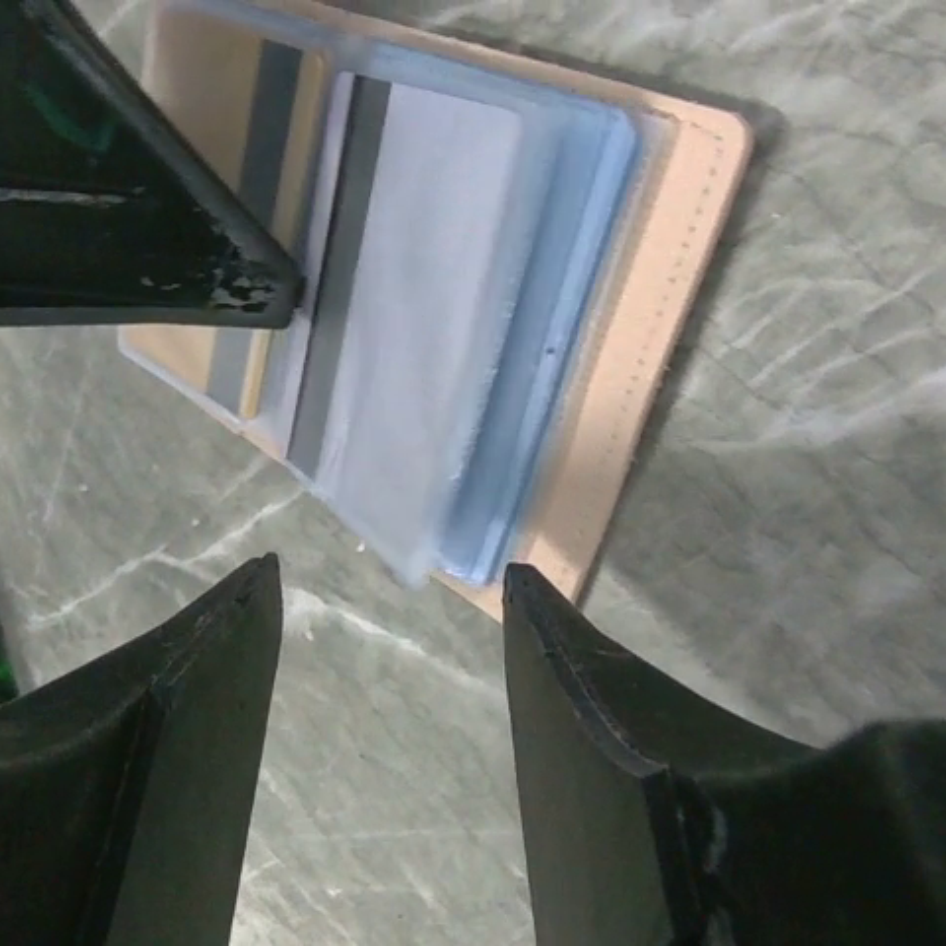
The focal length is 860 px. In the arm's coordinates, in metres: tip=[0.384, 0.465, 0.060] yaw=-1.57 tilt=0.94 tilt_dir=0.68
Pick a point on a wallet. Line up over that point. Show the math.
Wallet: pixel (489, 192)
Where the gripper would land: (491, 541)
Gap right in the image ≈ 0.006 m
Gap up in the image ≈ 0.065 m
Image right, in the arm's axes = (cos(yaw), sin(yaw)) = (cos(-1.57), sin(-1.57)) = (0.001, -1.000)
Image up, in the arm's axes = (-sin(yaw), cos(yaw)) = (1.000, 0.001)
Move = gap right × image right + gap up × image up = 0.006 × (0.001, -1.000) + 0.065 × (1.000, 0.001) = (0.065, -0.006) m
Goal = tip + move = (0.384, 0.465) + (0.065, -0.006) = (0.449, 0.459) m
Length of the move = √(0.065² + (-0.006)²) = 0.065 m
Lined up to begin with (within 0.02 m)? 0.065 ≥ 0.02, so no
